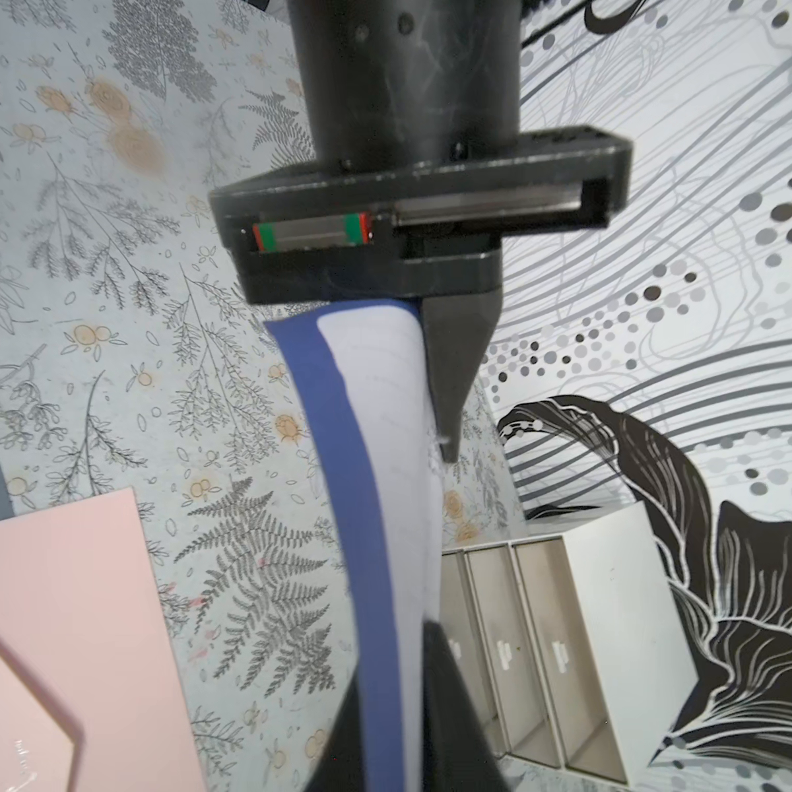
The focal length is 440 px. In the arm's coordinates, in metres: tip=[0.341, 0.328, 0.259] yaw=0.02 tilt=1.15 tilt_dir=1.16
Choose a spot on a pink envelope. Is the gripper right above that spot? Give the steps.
Pink envelope: at (30, 688)
Going straight down, the gripper lands at: (118, 655)
Gap right in the picture ≈ -0.035 m
Gap up in the picture ≈ -0.014 m
Picture right, in the arm's axes = (cos(yaw), sin(yaw)) = (cos(0.02), sin(0.02)) = (1.000, 0.020)
Picture up, in the arm's axes = (-sin(yaw), cos(yaw)) = (-0.020, 1.000)
Move = gap right × picture right + gap up × picture up = -0.035 × (1.000, 0.020) + (-0.014) × (-0.020, 1.000) = (-0.035, -0.015) m
New position = tip + move = (0.341, 0.328) + (-0.035, -0.015) = (0.306, 0.313) m
Distance to move = √((-0.035)² + (-0.015)²) = 0.038 m
Lined up (within 0.02 m)? 0.038 ≥ 0.02, so no
